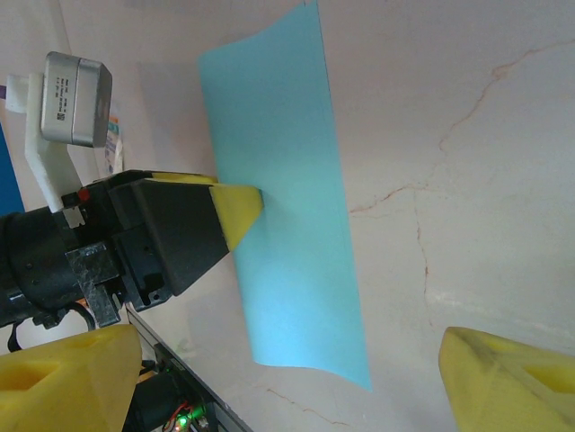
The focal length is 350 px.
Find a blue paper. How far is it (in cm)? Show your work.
Pixel: (264, 81)
Edges: (258, 34), (306, 367)
Span in the image = √((306 - 258)² + (367 - 34)²) = 336 px
Real span ≈ 20.5 cm
Depth = focal length · real span / span in the image = 350 · 20.5 / 336 = 21.4 cm
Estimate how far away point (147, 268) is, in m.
0.174
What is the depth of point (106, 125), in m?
0.194
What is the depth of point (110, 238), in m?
0.168
